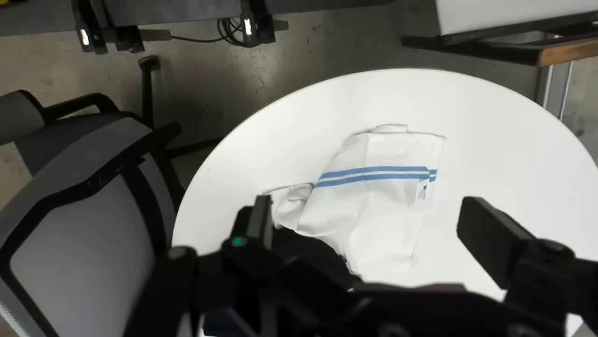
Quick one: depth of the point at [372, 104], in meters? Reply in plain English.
The camera sees the point at [372, 104] at a depth of 0.595 meters.
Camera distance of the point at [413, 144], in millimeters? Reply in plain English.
The point at [413, 144] sits 614 millimeters from the camera.
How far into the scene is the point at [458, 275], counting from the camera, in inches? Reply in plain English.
The point at [458, 275] is at a depth of 28.7 inches.
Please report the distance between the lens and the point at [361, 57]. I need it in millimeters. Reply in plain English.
The camera is separated from the point at [361, 57] by 1295 millimeters.
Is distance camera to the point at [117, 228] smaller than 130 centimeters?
yep
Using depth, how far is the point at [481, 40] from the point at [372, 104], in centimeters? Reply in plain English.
The vector from the point at [481, 40] to the point at [372, 104] has a length of 42.1 centimeters.
